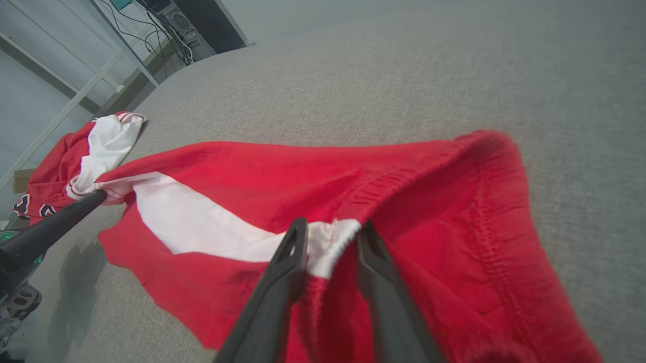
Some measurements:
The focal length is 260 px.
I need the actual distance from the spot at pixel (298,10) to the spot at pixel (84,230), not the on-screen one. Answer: 0.631 m
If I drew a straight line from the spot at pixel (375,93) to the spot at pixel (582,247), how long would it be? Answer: 0.148 m
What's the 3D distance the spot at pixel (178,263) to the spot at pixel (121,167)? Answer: 0.135 m
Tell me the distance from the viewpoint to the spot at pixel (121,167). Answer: 0.233 m
